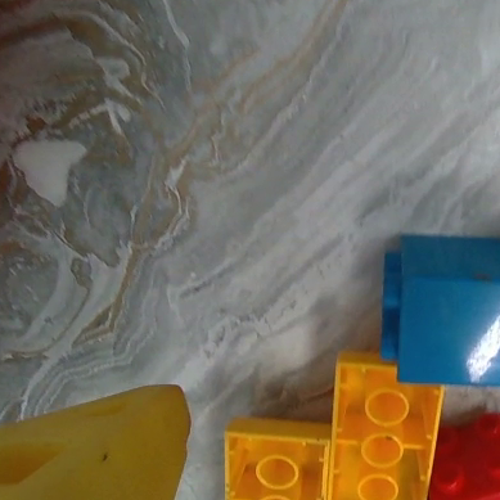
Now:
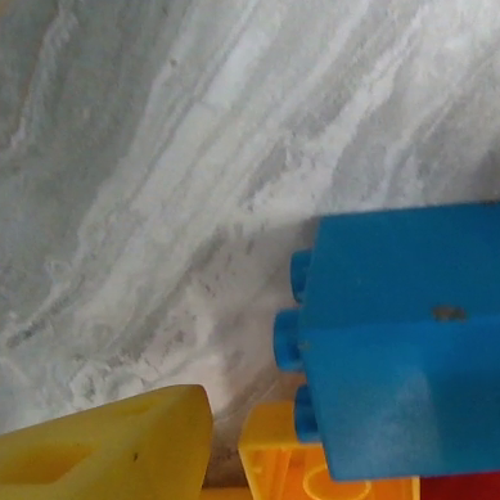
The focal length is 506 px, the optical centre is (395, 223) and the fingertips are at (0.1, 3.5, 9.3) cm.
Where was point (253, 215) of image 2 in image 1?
[361, 228]
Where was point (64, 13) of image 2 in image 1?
[293, 105]
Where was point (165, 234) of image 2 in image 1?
[305, 233]
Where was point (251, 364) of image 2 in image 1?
[332, 331]
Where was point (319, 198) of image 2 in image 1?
[403, 223]
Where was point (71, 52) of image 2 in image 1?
[289, 124]
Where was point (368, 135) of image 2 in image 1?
[438, 189]
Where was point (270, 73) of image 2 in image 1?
[392, 149]
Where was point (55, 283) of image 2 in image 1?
[228, 256]
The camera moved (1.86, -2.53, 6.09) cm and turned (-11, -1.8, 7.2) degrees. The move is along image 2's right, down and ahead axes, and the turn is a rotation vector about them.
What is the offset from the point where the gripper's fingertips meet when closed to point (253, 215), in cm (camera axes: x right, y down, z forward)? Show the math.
Same point in image 1: (361, 228)
Lens distortion: small
Corrected for the turn = (361, 228) rotated by (11, 1.8, -7.2) degrees = (371, 133)
Parallax in x = 371 − 253 = 118 px
Pixels from centre = 371 − 395 = -24 px
Depth = (focal length × move right − pixels from centre × move ahead) ÷ parallax = (506 × 1.86 − (-24) × 6.09) ÷ 118 = (941.16 − (-146.16)) ÷ 118 = 1087.32 ÷ 118 = 9.2 cm
Right of the camera = (x − centre x) × depth ÷ focal length = (253 − 395) × 9.2 ÷ 506 = -2.6 cm
Down from the camera = (y − centre y) × depth ÷ focal length = (215 − 223) × 9.2 ÷ 506 = -0.1 cm
Offset = (right, down, depth) − fingertips = (-2.6, -0.1, 9.2) − (0.1, 3.5, 9.3) = (-2.7, -3.6, -0.1) cm
Between the fingers? no
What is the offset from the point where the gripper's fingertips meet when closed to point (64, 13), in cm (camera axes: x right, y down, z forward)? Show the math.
Same point in image 1: (293, 105)
Lens distortion: small
Corrected for the turn = (293, 105) rotated by (11, 1.8, -7.2) degrees = (282, 12)
Parallax in x = 282 − 64 = 218 px
Pixels from centre = 282 − 395 = -113 px
Depth = (focal length × move right − pixels from centre × move ahead) ÷ parallax = (506 × 1.86 − (-113) × 6.09) ÷ 218 = (941.16 − (-688.17)) ÷ 218 = 1629.33 ÷ 218 = 7.5 cm
Right of the camera = (x − centre x) × depth ÷ focal length = (64 − 395) × 7.5 ÷ 506 = -4.9 cm
Down from the camera = (y − centre y) × depth ÷ focal length = (13 − 223) × 7.5 ÷ 506 = -3.1 cm
Offset = (right, down, depth) − fingertips = (-4.9, -3.1, 7.5) − (0.1, 3.5, 9.3) = (-5.0, -6.6, -1.8) cm
Between the fingers? no
